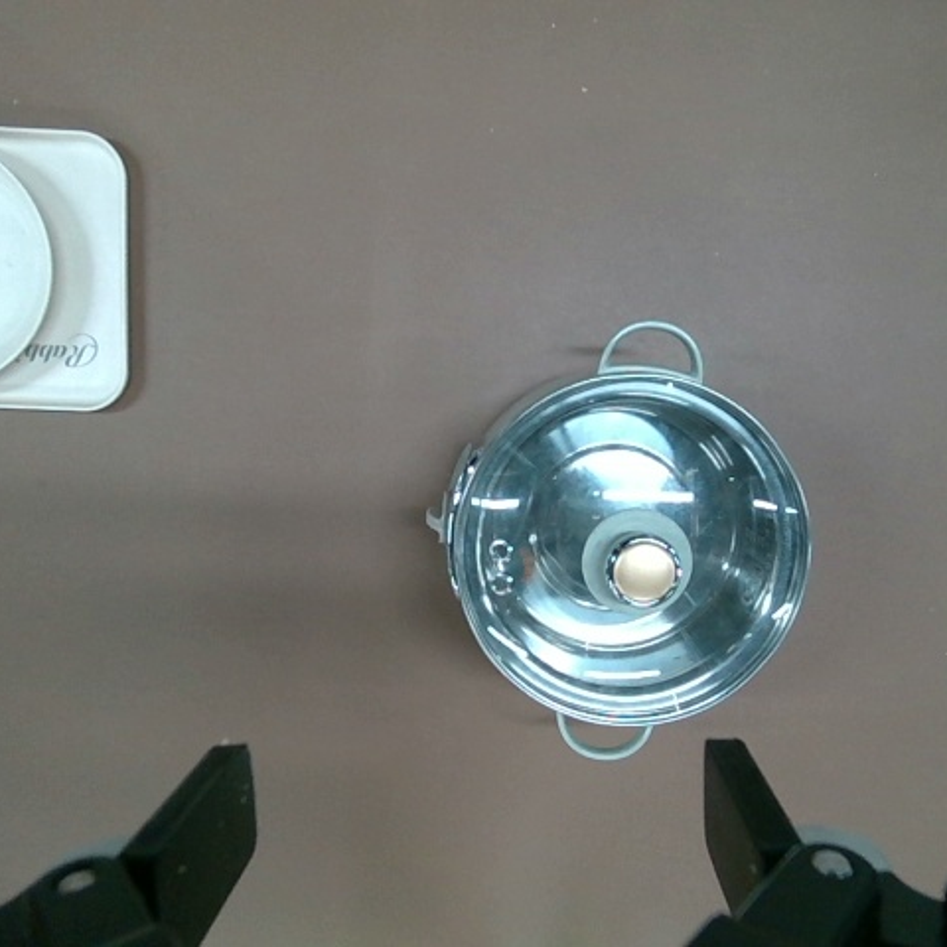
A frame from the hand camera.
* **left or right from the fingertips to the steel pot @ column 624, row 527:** Right
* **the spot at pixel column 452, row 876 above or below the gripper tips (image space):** Below
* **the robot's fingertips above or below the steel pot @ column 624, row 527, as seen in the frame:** Below
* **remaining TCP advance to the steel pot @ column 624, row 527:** 31.3 cm
